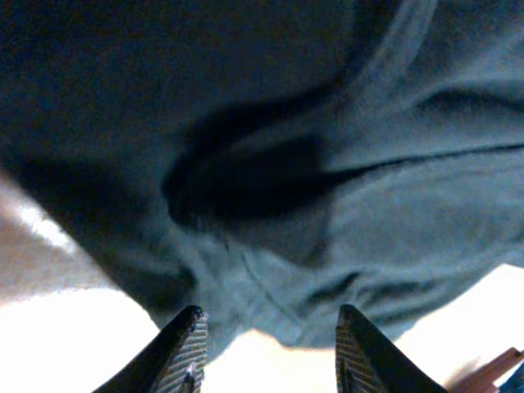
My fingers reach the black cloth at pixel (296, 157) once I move 0.9 centimetres to the right, 4.3 centimetres up and 1.0 centimetres forward.
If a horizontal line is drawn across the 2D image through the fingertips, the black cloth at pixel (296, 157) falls above it.
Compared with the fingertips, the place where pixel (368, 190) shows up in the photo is higher.
